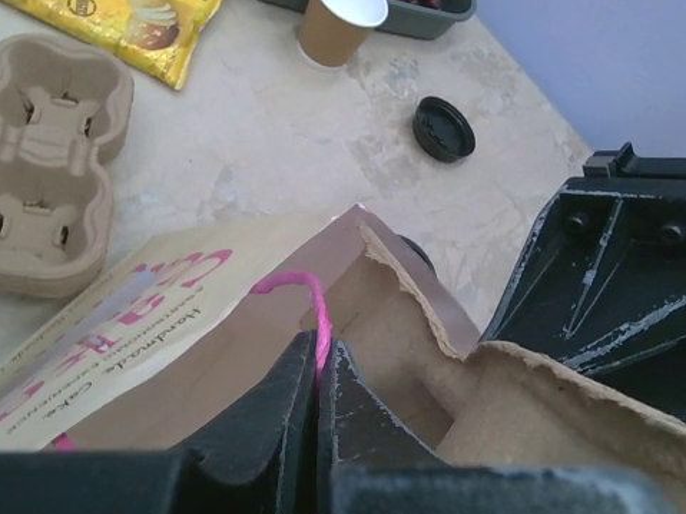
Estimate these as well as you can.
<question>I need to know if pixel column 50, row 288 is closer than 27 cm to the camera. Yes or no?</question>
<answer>No.</answer>
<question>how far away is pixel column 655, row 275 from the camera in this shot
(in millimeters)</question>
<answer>Roughly 164 mm.</answer>
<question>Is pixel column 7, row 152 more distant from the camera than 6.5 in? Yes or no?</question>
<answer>Yes.</answer>
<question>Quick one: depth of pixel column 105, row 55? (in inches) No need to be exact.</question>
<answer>18 in, roughly.</answer>
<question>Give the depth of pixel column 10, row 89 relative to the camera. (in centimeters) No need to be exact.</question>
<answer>Depth: 43 cm.</answer>
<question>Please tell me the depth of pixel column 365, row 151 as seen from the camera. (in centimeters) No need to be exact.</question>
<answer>Looks like 65 cm.</answer>
